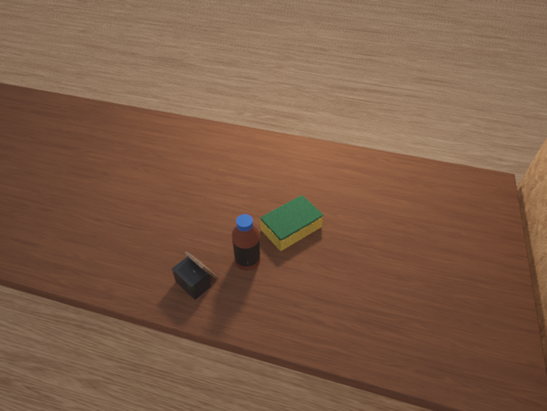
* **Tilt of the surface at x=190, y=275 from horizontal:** 0°
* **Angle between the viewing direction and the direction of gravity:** 43°
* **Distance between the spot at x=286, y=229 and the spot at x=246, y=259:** 10.6cm
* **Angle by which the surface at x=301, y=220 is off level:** 0°
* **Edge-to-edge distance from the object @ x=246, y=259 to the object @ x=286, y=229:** 4.0cm
